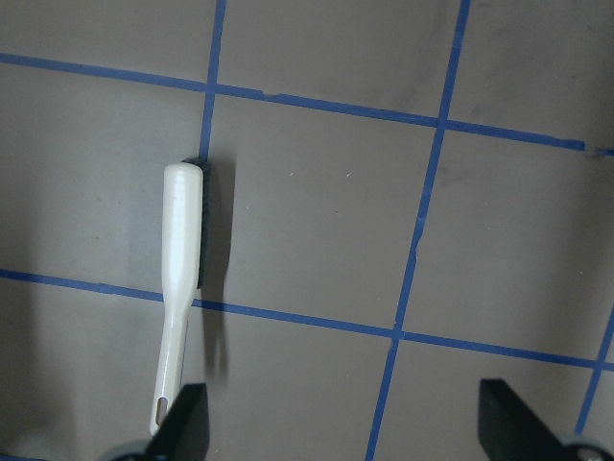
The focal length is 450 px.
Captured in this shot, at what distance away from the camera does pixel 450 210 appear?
48.3 cm

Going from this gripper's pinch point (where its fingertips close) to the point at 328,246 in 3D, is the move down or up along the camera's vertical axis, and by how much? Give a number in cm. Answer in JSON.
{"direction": "up", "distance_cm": 4.2}

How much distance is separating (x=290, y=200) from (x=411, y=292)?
0.559ft

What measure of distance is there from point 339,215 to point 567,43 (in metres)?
0.289

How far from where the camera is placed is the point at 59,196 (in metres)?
0.490

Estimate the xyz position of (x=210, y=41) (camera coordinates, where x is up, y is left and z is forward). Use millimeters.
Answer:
(195, 100, 456)

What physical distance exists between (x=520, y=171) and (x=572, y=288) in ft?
0.482

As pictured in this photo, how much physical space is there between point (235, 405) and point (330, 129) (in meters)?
0.341

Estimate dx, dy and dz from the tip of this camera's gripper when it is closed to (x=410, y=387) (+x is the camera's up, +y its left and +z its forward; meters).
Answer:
(-0.125, -0.107, 0.363)

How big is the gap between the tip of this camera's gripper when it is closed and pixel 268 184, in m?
0.344

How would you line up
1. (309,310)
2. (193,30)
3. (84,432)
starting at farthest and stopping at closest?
(84,432), (309,310), (193,30)

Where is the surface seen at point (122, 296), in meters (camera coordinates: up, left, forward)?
(-0.074, 0.213, 0.510)

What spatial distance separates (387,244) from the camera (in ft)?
1.614

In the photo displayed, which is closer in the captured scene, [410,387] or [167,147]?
[167,147]

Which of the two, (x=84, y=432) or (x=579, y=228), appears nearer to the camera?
(x=579, y=228)

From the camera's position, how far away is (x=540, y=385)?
0.519 meters

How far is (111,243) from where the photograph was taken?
0.499 m

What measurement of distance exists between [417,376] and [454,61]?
349mm

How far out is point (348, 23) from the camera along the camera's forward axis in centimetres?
45.0

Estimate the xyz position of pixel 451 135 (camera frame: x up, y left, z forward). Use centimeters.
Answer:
(10.1, -15.0, 46.8)

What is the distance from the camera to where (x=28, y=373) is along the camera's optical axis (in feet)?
1.745

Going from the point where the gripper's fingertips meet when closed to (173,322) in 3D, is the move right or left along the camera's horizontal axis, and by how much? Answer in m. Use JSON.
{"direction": "left", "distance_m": 0.146}

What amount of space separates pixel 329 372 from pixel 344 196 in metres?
0.207

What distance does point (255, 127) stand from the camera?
0.471 meters

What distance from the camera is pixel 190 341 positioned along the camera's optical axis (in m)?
0.519

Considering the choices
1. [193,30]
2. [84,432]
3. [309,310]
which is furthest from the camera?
[84,432]

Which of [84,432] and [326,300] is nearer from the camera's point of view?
[326,300]
